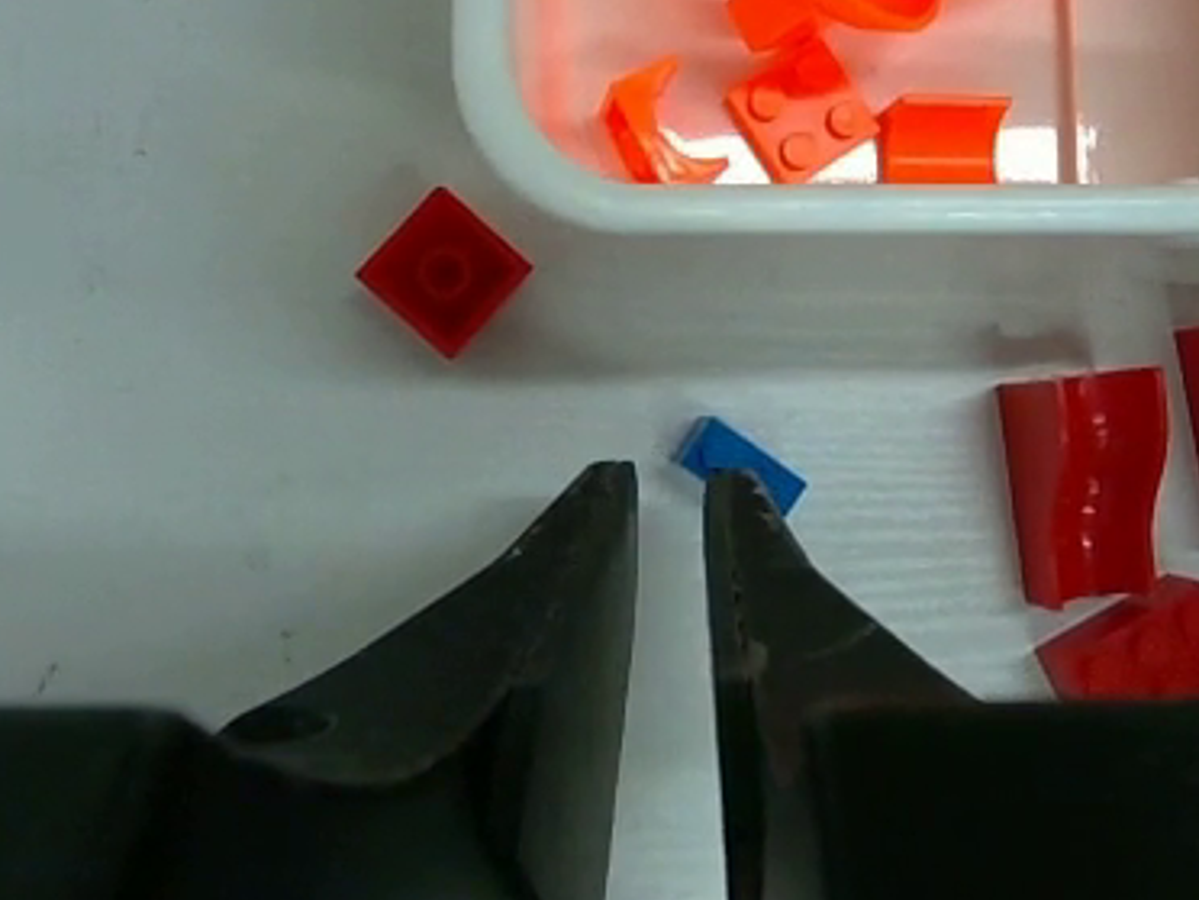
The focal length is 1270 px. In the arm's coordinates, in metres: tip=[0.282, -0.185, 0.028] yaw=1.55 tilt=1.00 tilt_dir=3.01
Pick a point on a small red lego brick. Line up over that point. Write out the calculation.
Small red lego brick: pixel (446, 272)
Going straight down, the gripper lands at: (663, 493)
Gap right in the image ≈ -0.029 m
Gap up in the image ≈ 0.028 m
Image right, in the arm's axes = (cos(yaw), sin(yaw)) = (cos(1.55), sin(1.55)) = (0.021, 1.000)
Image up, in the arm's axes = (-sin(yaw), cos(yaw)) = (-1.000, 0.021)
Move = gap right × image right + gap up × image up = -0.029 × (0.021, 1.000) + 0.028 × (-1.000, 0.021) = (-0.029, -0.028) m
New position = tip + move = (0.282, -0.185) + (-0.029, -0.028) = (0.253, -0.213) m
Length of the move = √((-0.029)² + (-0.028)²) = 0.040 m
Lined up already (within 0.02 m)? 0.040 ≥ 0.02, so no
